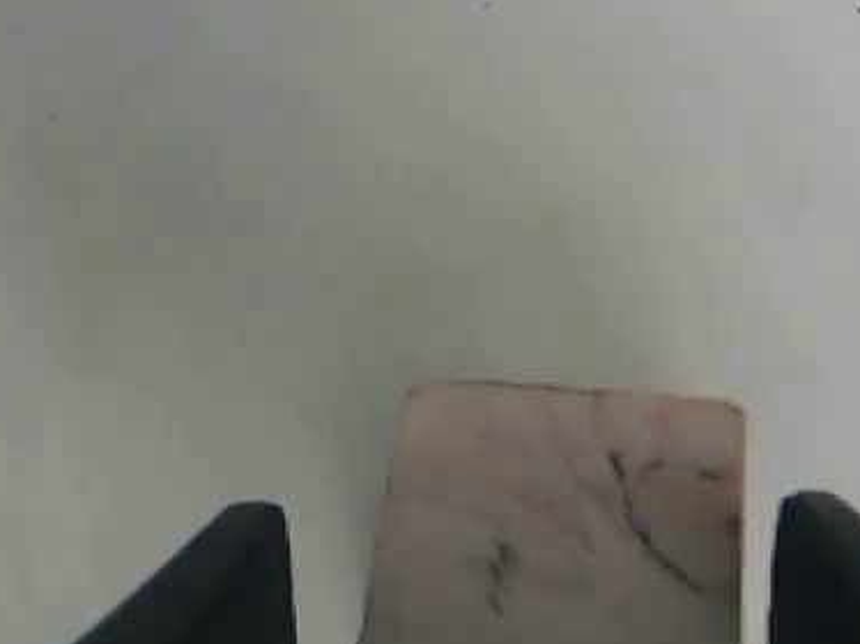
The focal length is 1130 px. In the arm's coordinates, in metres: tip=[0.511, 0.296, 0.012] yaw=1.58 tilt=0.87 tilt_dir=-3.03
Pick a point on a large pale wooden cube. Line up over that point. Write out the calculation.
Large pale wooden cube: at (550, 638)
Spot straight below the gripper: (537, 598)
Error right in the image ~ 0.001 m
Error up in the image ~ -0.004 m
Image right, in the arm's axes = (cos(yaw), sin(yaw)) = (cos(1.58), sin(1.58)) = (-0.009, 1.000)
Image up, in the arm's axes = (-sin(yaw), cos(yaw)) = (-1.000, -0.009)
Move = error right * image right + error up * image up = 0.001 * (-0.009, 1.000) + (-0.004) * (-1.000, -0.009) = (0.004, 0.001) m
Target = tip + move = (0.511, 0.296) + (0.004, 0.001) = (0.515, 0.297) m
Distance to move = sqrt(0.004**2 + 0.001**2) = 0.004 m
Lined up to begin with (within 0.02 m)? 0.004 < 0.02, so yes
